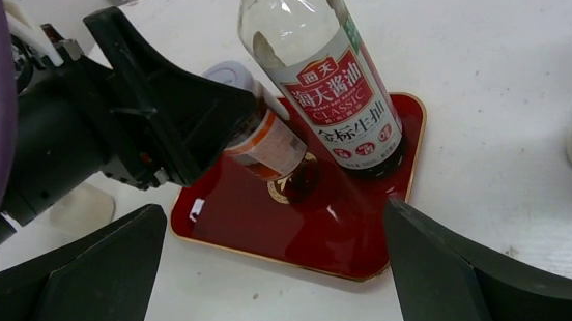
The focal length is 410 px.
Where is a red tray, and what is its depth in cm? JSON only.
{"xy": [330, 232], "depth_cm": 34.2}
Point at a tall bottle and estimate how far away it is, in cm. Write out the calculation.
Pixel: (297, 29)
Edge pixels: (252, 55), (346, 10)
Size in pixels = √((346 − 252)² + (55 − 10)²) = 104 px
Actual size ≈ 6.0 cm
Depth = focal length × actual size ÷ size in pixels = 410 × 6.0 ÷ 104 = 23.7 cm
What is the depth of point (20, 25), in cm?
18.2
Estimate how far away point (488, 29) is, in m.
0.369
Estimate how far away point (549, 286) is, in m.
0.070
